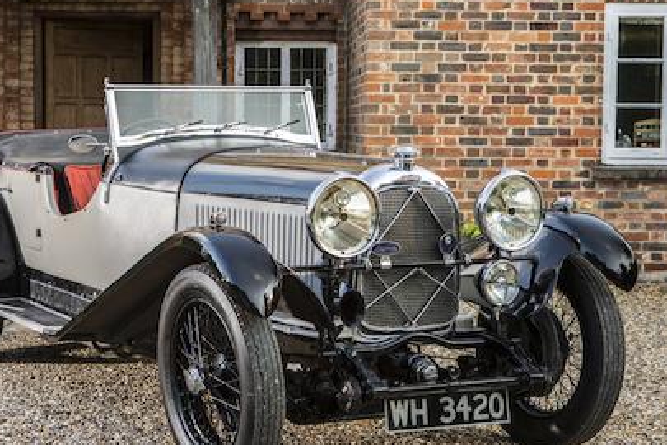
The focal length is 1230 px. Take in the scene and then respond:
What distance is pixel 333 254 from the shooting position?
161 inches

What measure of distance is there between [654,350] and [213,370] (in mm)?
3658

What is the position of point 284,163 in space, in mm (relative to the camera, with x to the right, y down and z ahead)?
(-191, -226, 4739)

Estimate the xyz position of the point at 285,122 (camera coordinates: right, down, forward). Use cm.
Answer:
(-23, -47, 581)

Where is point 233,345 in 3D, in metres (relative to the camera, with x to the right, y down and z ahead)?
(-0.33, 0.40, 4.01)

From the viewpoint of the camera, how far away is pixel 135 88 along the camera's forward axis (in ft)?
18.6

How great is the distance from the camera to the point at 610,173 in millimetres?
9844

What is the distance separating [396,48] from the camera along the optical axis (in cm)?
969

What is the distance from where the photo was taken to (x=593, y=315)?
4.60m

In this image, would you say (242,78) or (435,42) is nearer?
(435,42)

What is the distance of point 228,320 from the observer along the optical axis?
13.1 ft

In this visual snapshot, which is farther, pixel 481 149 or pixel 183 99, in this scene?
pixel 481 149

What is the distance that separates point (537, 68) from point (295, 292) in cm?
604

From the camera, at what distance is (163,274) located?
14.9ft

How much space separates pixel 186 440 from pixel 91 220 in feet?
5.19

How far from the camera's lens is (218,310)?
405 cm

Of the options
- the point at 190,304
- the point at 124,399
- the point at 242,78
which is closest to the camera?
the point at 190,304

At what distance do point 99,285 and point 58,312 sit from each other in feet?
1.55

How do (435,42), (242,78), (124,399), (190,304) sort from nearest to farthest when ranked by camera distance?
(190,304) < (124,399) < (435,42) < (242,78)

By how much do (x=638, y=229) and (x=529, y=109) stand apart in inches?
50.7

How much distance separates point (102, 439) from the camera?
4807mm

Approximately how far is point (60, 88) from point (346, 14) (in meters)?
2.87

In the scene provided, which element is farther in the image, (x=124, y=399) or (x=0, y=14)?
(x=0, y=14)
